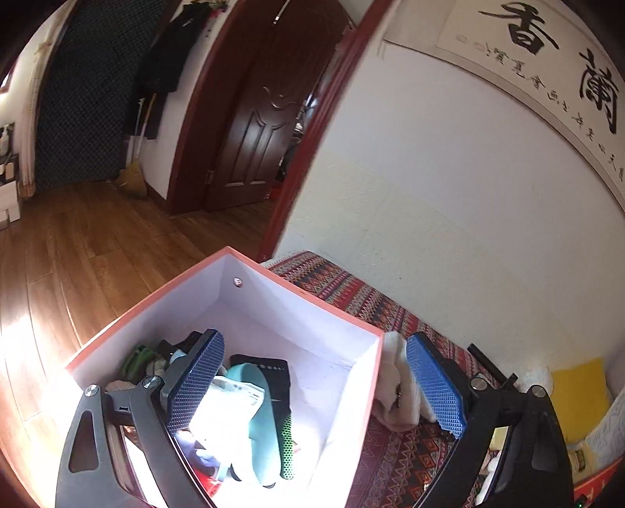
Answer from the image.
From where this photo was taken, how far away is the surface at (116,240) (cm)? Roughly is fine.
100 cm
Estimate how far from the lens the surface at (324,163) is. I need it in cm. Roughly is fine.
83 cm
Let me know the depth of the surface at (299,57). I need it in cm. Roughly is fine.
131 cm
